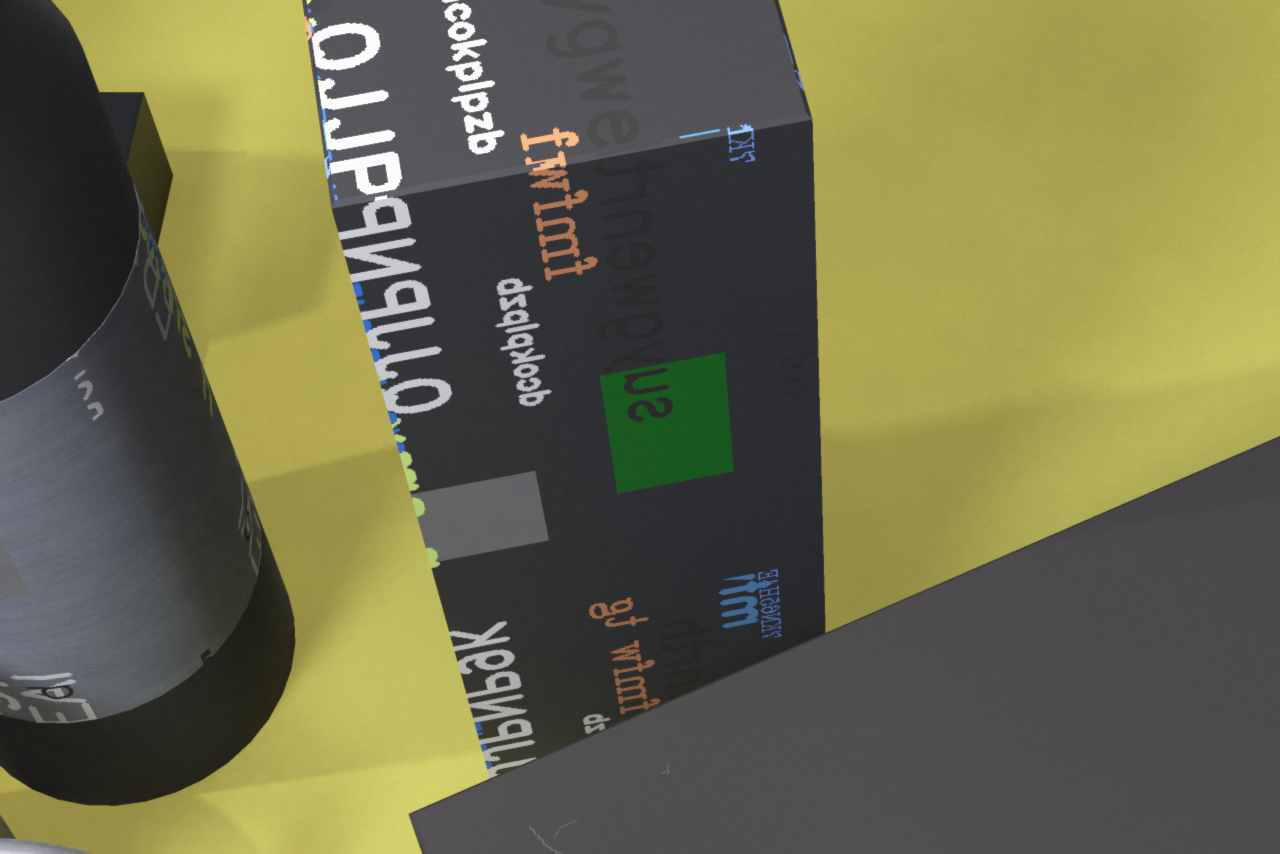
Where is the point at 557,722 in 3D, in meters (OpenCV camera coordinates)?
(-0.017, 0.061, 0.530)

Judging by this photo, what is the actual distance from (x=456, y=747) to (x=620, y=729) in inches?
3.68

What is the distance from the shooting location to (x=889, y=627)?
48.3cm

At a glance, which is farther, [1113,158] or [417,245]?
[1113,158]

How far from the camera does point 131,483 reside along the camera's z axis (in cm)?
47.5

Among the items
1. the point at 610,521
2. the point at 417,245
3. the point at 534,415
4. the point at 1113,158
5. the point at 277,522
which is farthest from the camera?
the point at 1113,158

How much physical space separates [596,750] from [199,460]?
0.319 ft

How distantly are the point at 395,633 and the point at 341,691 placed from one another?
1.8 centimetres

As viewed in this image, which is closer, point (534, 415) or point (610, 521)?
point (534, 415)

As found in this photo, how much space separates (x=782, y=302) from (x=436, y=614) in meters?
0.183

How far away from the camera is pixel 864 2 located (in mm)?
674

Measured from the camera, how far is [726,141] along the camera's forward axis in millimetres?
387

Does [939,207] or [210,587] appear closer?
[210,587]

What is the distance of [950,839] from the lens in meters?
0.459

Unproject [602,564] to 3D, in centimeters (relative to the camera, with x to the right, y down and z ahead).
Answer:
(-0.7, 2.6, 48.1)

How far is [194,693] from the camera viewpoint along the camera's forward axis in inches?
21.06

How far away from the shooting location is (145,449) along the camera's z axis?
1.553 ft

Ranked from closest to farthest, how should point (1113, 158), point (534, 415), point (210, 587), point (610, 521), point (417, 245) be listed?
point (417, 245)
point (534, 415)
point (610, 521)
point (210, 587)
point (1113, 158)

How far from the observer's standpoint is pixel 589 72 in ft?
1.290

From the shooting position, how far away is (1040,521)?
1.908 feet

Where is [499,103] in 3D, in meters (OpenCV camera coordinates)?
(-0.022, -0.050, 0.391)

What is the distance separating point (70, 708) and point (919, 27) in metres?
0.290

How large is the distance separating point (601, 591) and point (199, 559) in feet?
0.273
